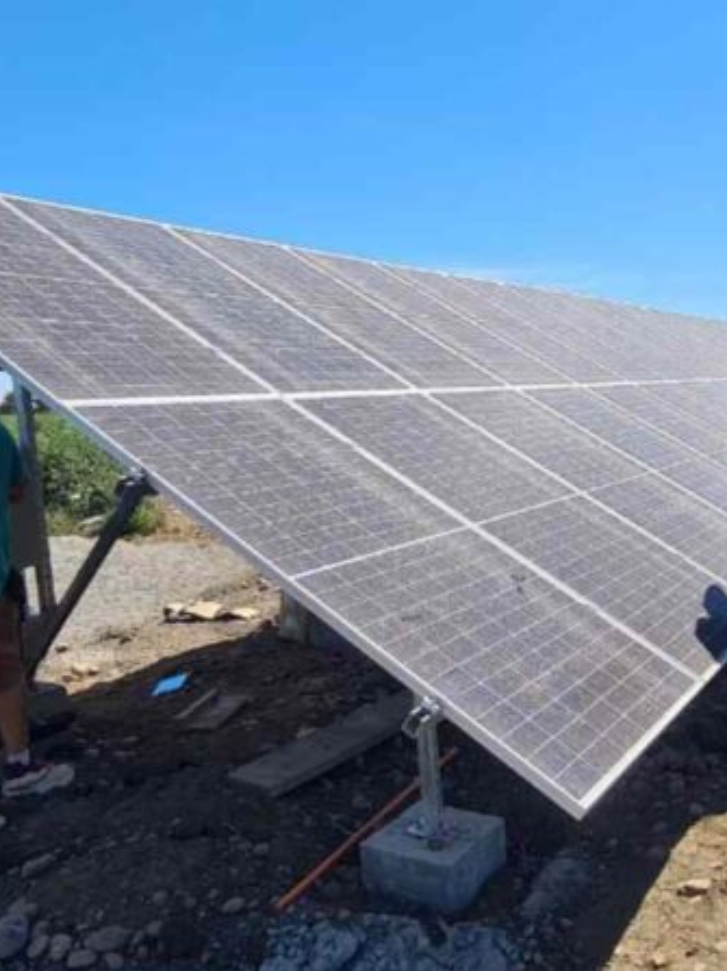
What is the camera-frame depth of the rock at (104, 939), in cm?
364.8
